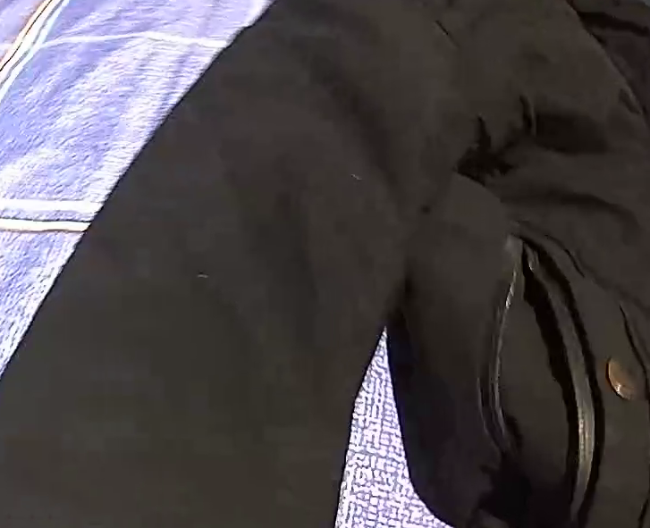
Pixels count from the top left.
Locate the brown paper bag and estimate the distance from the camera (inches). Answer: Not in frame
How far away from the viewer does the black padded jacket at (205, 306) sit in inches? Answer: 6.3 in
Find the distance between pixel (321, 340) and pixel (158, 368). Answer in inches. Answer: 2.0 in
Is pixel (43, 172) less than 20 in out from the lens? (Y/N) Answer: Y
